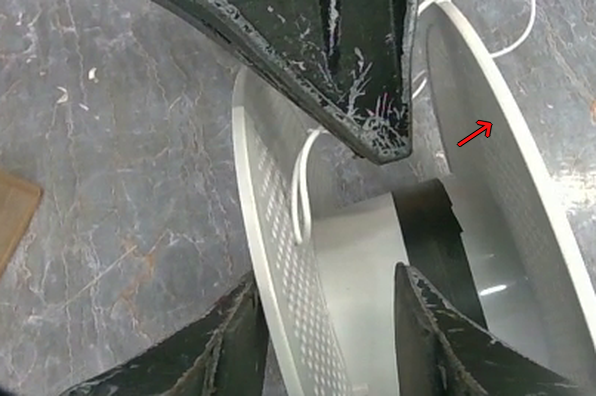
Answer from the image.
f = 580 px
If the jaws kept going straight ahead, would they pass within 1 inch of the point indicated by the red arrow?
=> no
